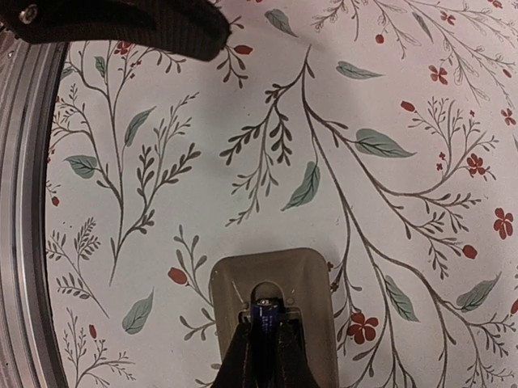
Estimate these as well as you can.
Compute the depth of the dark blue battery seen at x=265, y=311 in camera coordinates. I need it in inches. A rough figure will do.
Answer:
Roughly 3 inches
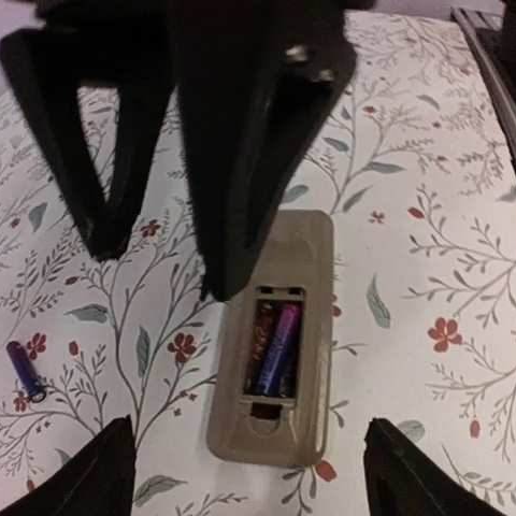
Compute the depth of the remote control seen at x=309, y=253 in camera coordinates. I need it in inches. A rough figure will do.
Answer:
Roughly 7 inches
